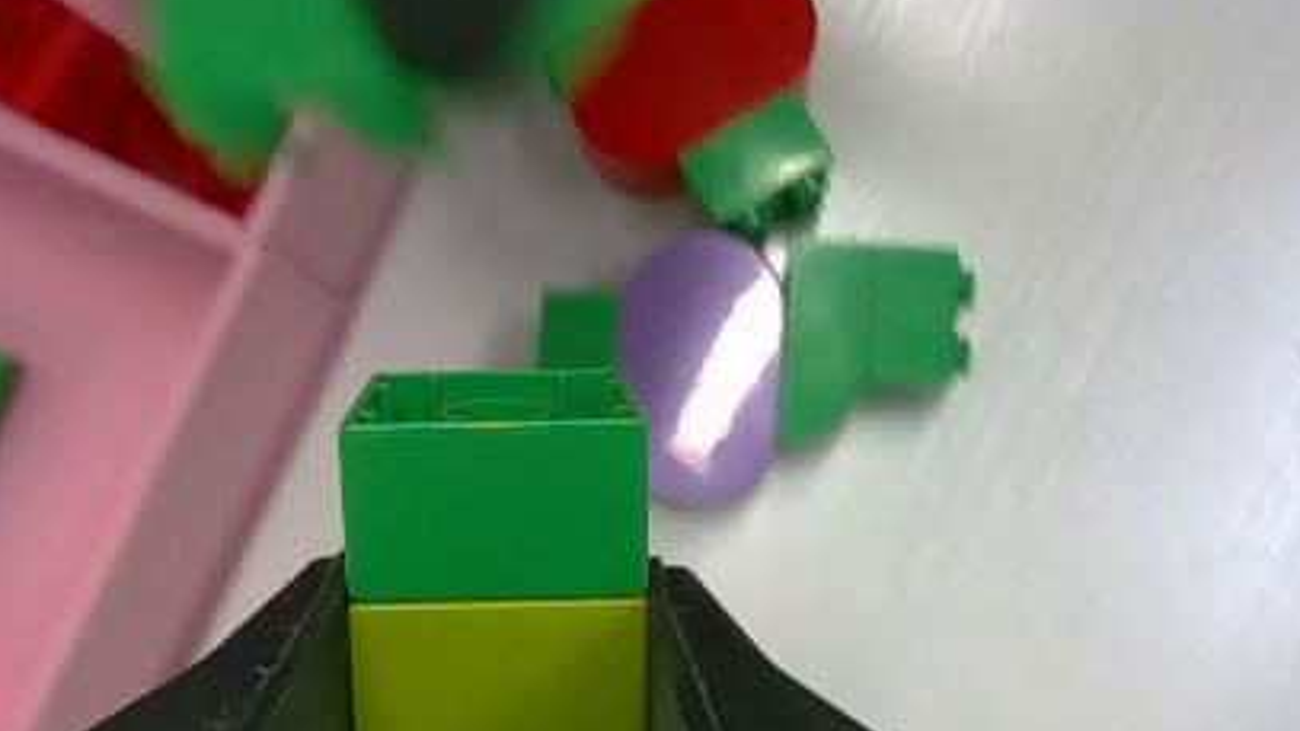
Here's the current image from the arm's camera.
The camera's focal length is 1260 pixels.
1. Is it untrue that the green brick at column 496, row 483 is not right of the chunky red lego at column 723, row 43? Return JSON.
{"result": "no"}
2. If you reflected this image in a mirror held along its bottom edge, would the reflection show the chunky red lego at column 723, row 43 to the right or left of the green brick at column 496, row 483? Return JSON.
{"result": "right"}
